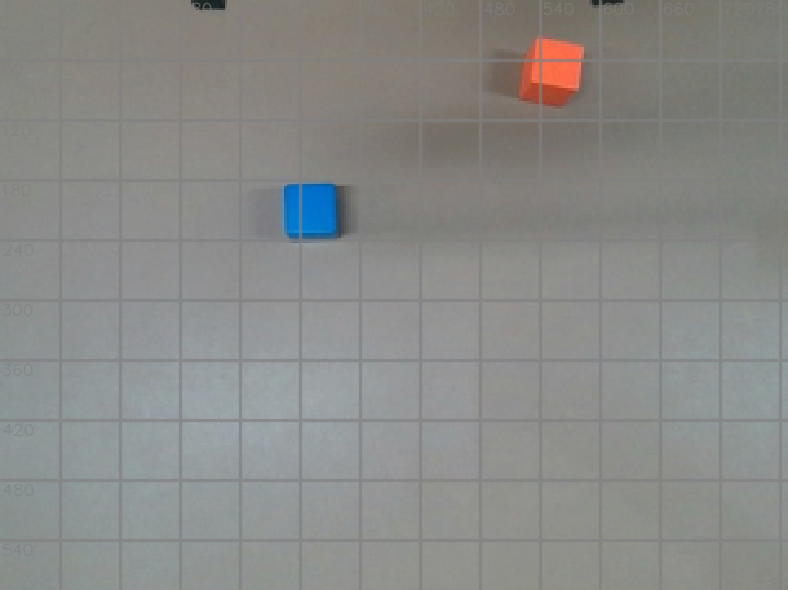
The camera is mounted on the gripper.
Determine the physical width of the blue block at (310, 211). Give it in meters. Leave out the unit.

0.05

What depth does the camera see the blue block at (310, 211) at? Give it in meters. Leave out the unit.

0.59

